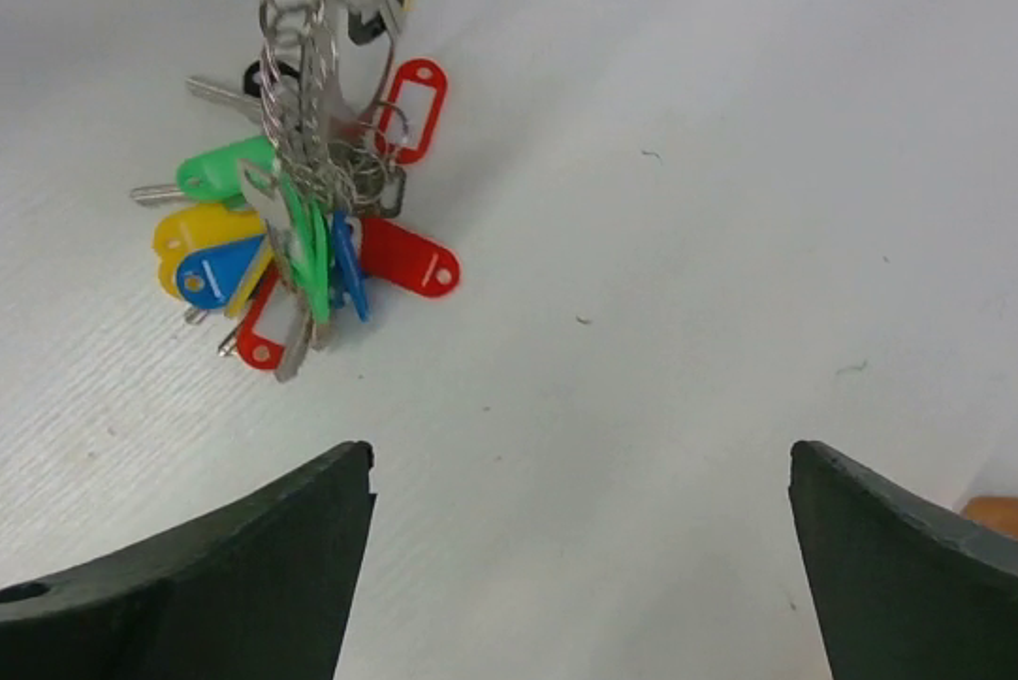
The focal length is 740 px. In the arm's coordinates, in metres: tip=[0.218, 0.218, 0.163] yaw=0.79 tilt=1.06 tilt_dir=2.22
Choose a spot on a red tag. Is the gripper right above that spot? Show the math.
Red tag: at (399, 257)
Going straight down, the gripper lands at: (493, 470)
Error right in the picture ≈ -0.040 m
Error up in the picture ≈ 0.084 m
Picture right, in the arm's axes = (cos(yaw), sin(yaw)) = (cos(0.79), sin(0.79)) = (0.704, 0.710)
Picture up, in the arm's axes = (-sin(yaw), cos(yaw)) = (-0.710, 0.704)
Move = error right × picture right + error up × picture up = -0.040 × (0.704, 0.710) + 0.084 × (-0.710, 0.704) = (-0.088, 0.031) m
Goal = tip + move = (0.218, 0.218) + (-0.088, 0.031) = (0.130, 0.249) m
Distance to move = √((-0.088)² + 0.031²) = 0.093 m
Lined up (within 0.02 m)? 0.093 ≥ 0.02, so no
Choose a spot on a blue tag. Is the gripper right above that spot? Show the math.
Blue tag: at (211, 274)
Going straight down, the gripper lands at: (493, 470)
Error right in the picture ≈ -0.107 m
Error up in the picture ≈ 0.071 m
Picture right, in the arm's axes = (cos(yaw), sin(yaw)) = (cos(0.79), sin(0.79)) = (0.704, 0.710)
Picture up, in the arm's axes = (-sin(yaw), cos(yaw)) = (-0.710, 0.704)
Move = error right × picture right + error up × picture up = -0.107 × (0.704, 0.710) + 0.071 × (-0.710, 0.704) = (-0.126, -0.026) m
Goal = tip + move = (0.218, 0.218) + (-0.126, -0.026) = (0.092, 0.192) m
Distance to move = √((-0.126)² + (-0.026)²) = 0.129 m
Lined up (within 0.02 m)? 0.129 ≥ 0.02, so no
